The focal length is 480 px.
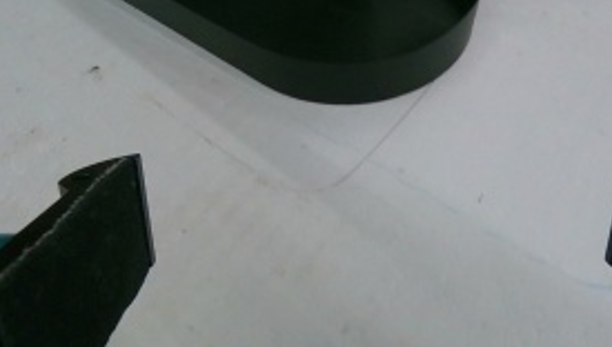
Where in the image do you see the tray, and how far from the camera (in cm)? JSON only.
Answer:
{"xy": [346, 72], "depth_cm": 23.2}

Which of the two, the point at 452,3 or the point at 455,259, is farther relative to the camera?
the point at 452,3

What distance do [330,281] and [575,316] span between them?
0.097m

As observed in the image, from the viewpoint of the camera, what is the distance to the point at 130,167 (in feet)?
0.286

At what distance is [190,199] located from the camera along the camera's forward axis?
229 mm

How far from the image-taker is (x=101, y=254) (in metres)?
0.077

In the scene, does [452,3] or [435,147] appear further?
[452,3]

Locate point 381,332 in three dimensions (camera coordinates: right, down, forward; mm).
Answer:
(29, 61, 187)

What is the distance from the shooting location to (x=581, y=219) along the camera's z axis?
20.7 centimetres

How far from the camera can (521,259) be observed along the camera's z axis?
200mm

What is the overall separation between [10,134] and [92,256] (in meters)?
0.227

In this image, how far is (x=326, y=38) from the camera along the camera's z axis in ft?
0.922

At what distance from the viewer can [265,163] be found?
9.35 inches

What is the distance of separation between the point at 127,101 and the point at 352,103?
0.404ft

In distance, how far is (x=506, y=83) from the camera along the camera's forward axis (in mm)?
254

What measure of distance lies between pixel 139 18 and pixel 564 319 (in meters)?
0.285

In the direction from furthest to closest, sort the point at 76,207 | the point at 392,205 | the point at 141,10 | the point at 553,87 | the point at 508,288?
the point at 141,10 → the point at 553,87 → the point at 392,205 → the point at 508,288 → the point at 76,207

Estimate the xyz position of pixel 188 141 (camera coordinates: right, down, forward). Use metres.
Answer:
(-0.060, -0.017, 0.249)
